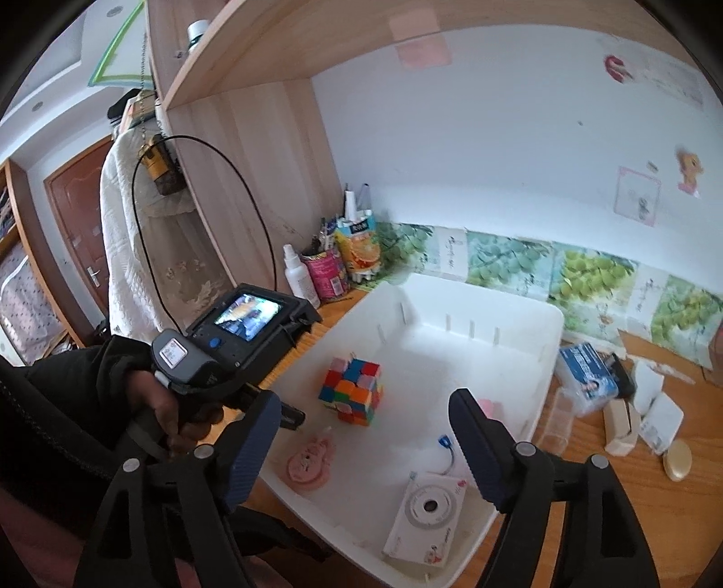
The distance between the lens and the tape dispenser located at column 309, row 461 is 26.7 centimetres.
From the viewpoint of this photo, the blue pack located at column 588, row 375 is 23.8 centimetres away.
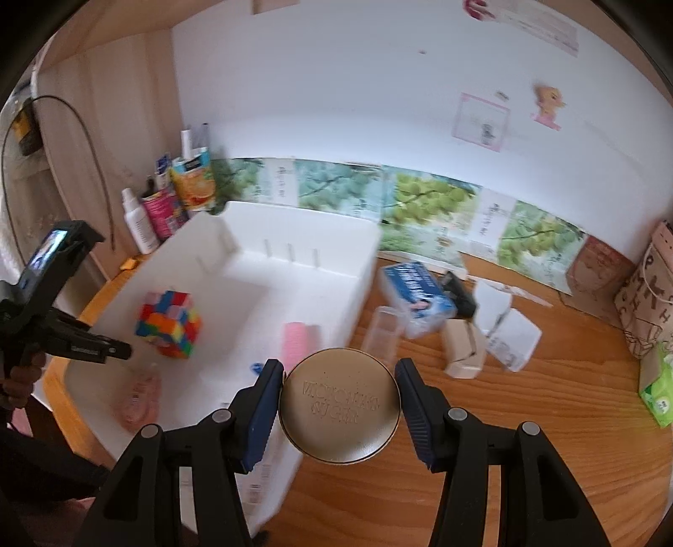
The distance between the lens and the round tin located at column 340, row 407 is 9.4 centimetres.
From the viewpoint of this photo, point column 419, row 468 is 18.3 centimetres away.
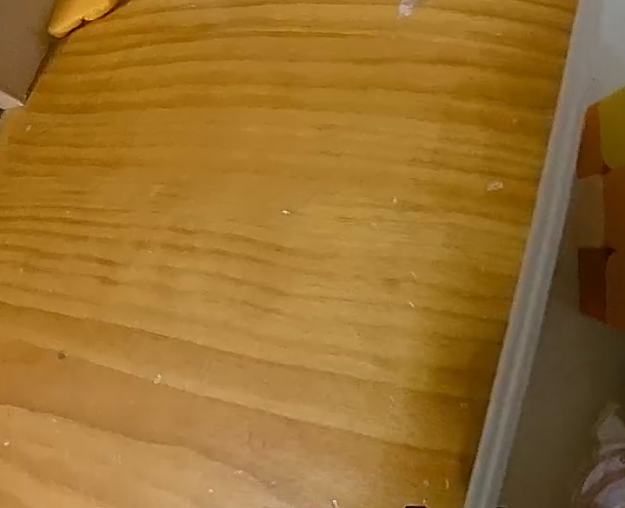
The distance between the lens and point column 196, row 399 is 21.9 centimetres.
From the viewpoint of this photo, point column 336, row 56 is 23.7 centimetres away.
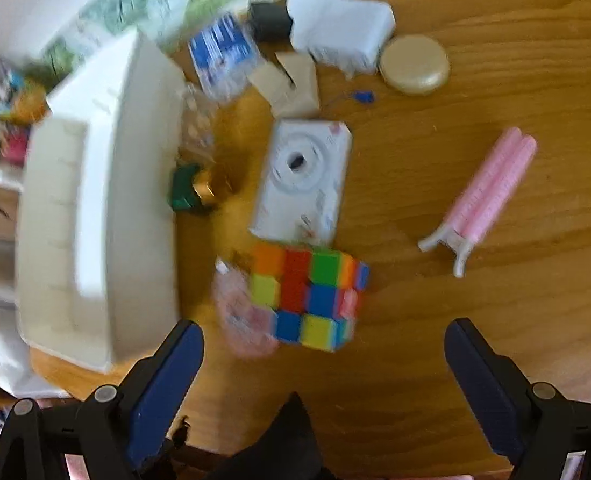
The distance between the lens and point column 147, row 272 is 25.2 centimetres.
From the viewpoint of this photo, the colour cube located at column 305, row 295 is 18.2 centimetres away.
